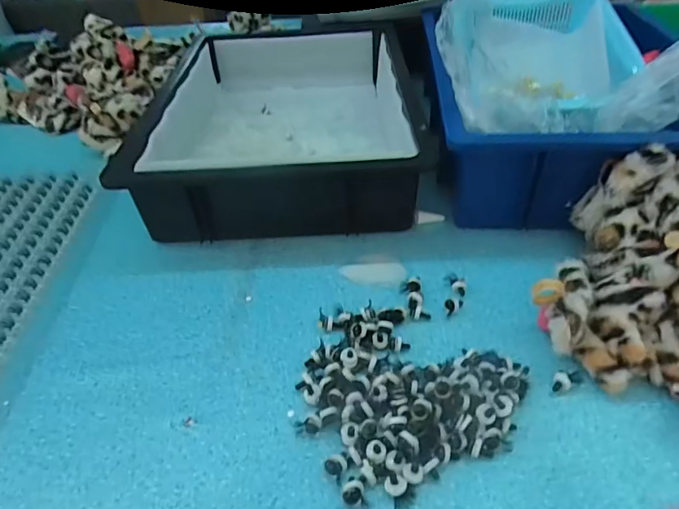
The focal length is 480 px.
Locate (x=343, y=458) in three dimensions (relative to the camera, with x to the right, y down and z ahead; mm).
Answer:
(3, 133, 314)

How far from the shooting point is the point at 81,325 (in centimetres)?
42.7

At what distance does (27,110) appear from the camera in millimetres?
758

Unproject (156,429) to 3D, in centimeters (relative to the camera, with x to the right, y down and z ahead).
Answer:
(-13.0, 12.5, 34.6)

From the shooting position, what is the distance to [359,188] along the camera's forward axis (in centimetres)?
44.9

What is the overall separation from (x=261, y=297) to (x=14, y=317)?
8.61 inches

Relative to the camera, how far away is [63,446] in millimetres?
339

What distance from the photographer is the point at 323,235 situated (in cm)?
50.4

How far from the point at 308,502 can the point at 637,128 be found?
0.425 m

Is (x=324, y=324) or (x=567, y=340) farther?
(x=324, y=324)

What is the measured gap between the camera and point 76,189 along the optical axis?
0.596m

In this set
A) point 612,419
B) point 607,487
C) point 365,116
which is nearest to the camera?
point 607,487

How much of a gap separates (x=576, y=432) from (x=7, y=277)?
1.696ft

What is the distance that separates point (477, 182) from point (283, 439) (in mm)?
298

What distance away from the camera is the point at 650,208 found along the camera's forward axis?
406 mm

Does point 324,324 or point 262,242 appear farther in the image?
point 262,242

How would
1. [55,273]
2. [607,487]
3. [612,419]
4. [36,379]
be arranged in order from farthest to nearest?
[55,273]
[36,379]
[612,419]
[607,487]

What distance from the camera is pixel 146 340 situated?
0.410 meters

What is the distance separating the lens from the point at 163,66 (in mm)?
749

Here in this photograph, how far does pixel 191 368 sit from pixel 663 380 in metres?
0.352

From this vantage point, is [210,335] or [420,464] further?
[210,335]

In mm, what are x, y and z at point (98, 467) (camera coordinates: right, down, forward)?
(-163, 144, 327)

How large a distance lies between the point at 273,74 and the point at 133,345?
1.898 feet
